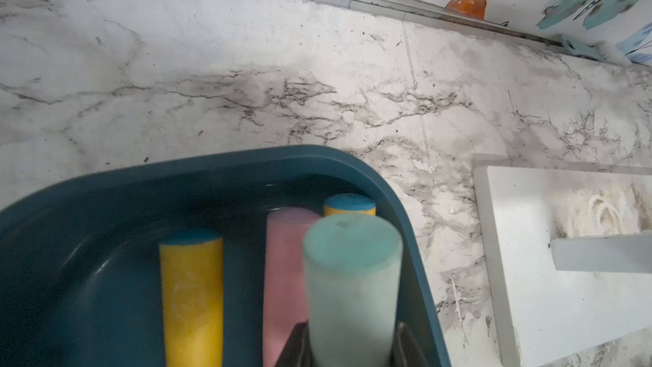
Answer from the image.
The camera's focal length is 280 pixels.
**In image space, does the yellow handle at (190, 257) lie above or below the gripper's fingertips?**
In the picture, the yellow handle at (190, 257) is above the gripper's fingertips.

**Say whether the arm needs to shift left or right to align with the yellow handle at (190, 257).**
I'm going with left.

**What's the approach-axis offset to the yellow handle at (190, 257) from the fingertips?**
About 29 millimeters.

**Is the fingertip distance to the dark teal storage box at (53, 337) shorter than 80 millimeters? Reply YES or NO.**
NO

